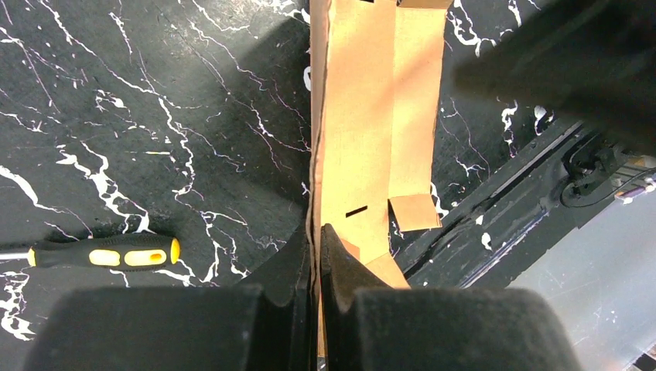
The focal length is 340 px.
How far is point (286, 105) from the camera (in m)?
0.28
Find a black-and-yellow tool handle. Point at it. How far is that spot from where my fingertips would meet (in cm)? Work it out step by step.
Where the fingertips would meet: pixel (316, 228), depth ≈ 14.9 cm
Black-and-yellow tool handle: pixel (138, 250), depth ≈ 25.5 cm
Forward = object depth - fingertip depth = 25.5 - 14.9 = 10.6 cm
Right of the fingertips ≈ -13.9 cm
Down from the fingertips ≈ 3.0 cm
Straight-line distance = sqrt(forward^2 + right^2 + down^2) = sqrt(10.6^2 + (-13.9)^2 + 3.0^2) = 17.7 cm
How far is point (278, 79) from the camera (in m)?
0.27
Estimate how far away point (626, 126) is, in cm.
15.7
